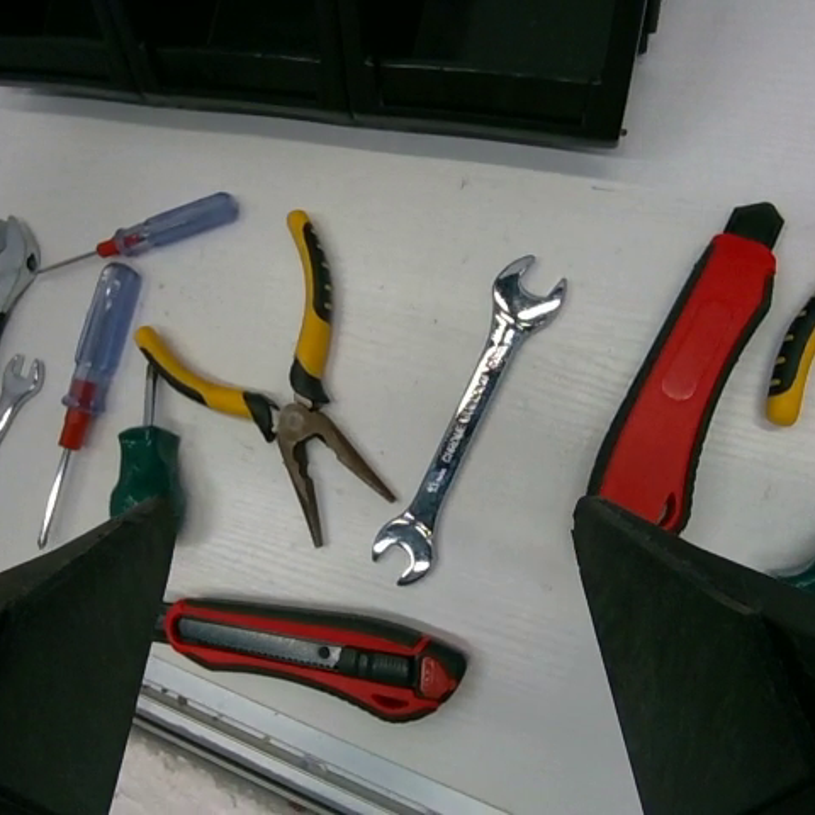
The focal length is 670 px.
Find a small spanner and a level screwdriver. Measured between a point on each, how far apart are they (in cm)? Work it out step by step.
Small spanner: pixel (518, 313), depth ≈ 29.7 cm
Level screwdriver: pixel (116, 297), depth ≈ 35.4 cm
Offset in the image plane ≈ 20.2 cm
Depth offset = 35.4 − 29.7 = 5.7 cm
Straight-line distance = √(offset in the image plane² + depth offset²) = √(20.2² + 5.7²) = 21.0 cm
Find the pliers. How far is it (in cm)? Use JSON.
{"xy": [296, 423], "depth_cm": 31.7}
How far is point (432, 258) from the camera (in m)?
0.315
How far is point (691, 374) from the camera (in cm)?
25.9
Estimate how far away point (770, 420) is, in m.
0.256
